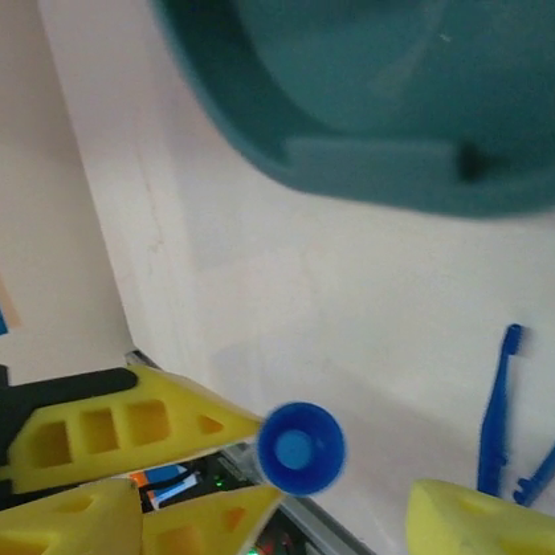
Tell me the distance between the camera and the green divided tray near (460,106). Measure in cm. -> 14.7 cm
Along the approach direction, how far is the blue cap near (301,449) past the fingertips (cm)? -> 1.2 cm
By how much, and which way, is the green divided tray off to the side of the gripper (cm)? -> 5.3 cm to the right
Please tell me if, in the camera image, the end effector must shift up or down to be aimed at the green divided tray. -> up
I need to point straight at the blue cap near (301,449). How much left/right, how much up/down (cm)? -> 0.5 cm to the right / 0.3 cm up
